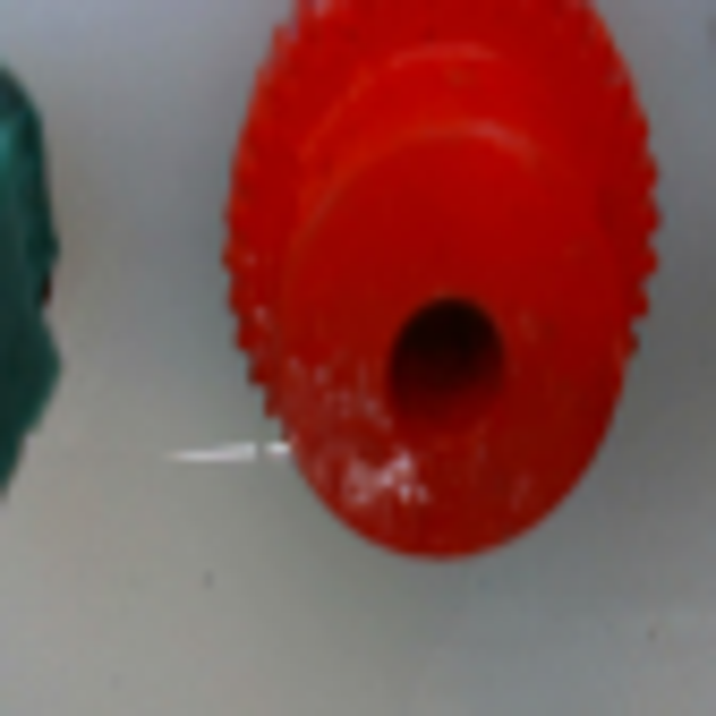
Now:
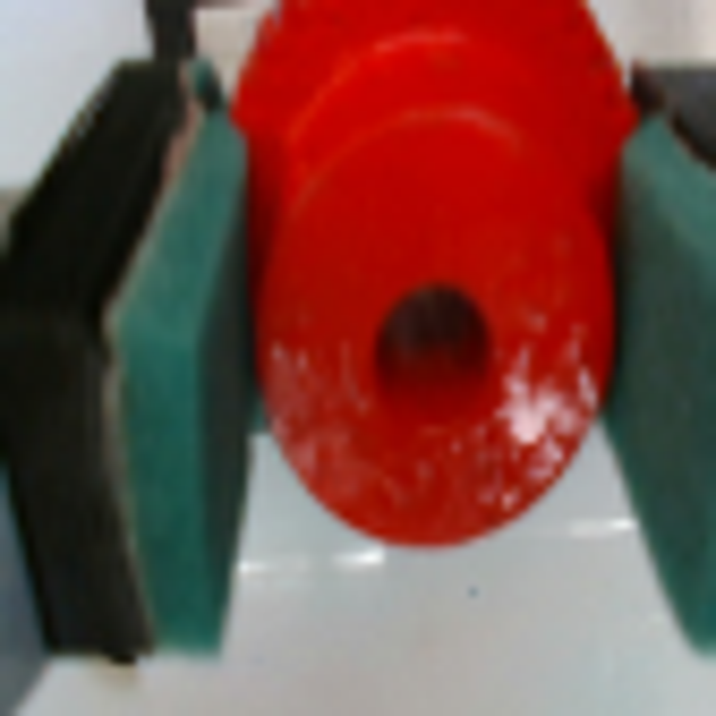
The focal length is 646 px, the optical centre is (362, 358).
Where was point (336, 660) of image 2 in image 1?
out of view
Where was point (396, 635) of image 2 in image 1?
out of view
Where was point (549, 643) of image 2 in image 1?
out of view
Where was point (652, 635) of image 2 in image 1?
out of view
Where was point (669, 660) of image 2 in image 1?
out of view
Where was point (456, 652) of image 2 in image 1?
out of view
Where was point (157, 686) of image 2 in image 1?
out of view
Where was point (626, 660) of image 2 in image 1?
out of view
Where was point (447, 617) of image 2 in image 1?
out of view
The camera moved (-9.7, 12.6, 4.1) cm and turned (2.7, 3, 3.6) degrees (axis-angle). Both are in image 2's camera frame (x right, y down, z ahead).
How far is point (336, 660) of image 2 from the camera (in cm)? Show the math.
Same point in image 1: out of view, so can't triangulate
Depth by eye ≈ 36.1 cm
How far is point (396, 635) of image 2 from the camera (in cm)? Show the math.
Same point in image 1: out of view, so can't triangulate
Depth by eye ≈ 35.6 cm
